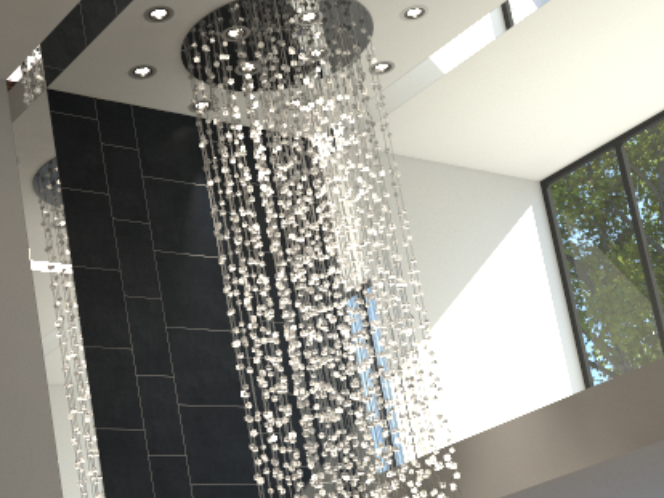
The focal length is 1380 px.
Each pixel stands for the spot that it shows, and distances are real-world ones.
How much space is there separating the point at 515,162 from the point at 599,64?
1656 mm

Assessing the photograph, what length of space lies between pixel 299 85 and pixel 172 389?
7.11ft

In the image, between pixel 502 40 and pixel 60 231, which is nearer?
pixel 60 231

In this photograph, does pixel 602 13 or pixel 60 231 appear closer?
pixel 60 231

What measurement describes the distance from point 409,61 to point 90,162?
94.0 inches

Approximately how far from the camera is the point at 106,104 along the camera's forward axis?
9.91 meters

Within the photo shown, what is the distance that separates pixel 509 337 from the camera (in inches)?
459

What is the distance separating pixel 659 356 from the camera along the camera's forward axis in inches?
453

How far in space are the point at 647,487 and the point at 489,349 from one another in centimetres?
184

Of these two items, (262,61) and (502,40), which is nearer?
(262,61)

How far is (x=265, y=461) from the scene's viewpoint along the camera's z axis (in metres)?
8.84

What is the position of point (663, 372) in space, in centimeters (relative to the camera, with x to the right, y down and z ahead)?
(208, 78, 863)

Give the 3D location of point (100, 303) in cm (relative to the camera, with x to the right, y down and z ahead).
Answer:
(-153, 37, 920)

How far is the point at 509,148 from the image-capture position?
1192 centimetres

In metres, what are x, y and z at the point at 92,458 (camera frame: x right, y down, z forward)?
(-1.52, 1.33, 8.69)

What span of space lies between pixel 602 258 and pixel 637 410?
3.50 m

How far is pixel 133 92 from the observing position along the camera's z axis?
9896 mm

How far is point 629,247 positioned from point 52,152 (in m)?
5.06

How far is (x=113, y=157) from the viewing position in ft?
32.0

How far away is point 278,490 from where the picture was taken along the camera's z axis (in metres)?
8.57

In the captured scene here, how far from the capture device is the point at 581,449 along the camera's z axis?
357 inches
